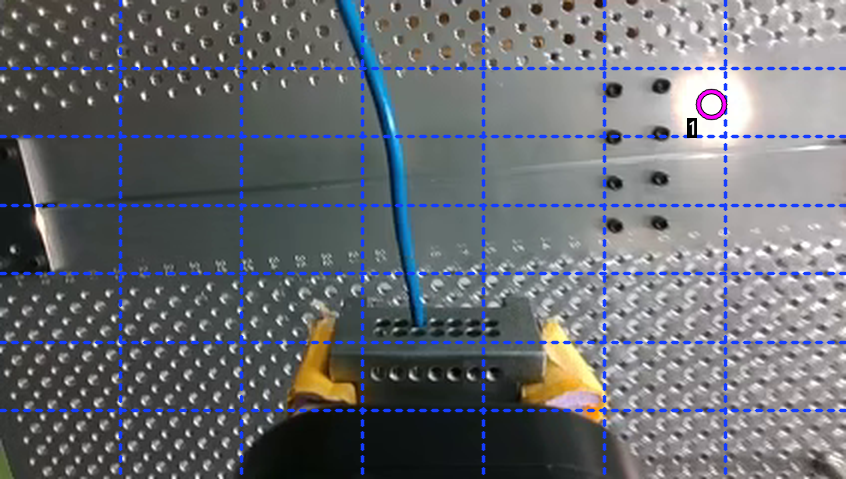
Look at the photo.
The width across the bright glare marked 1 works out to 2.2in.
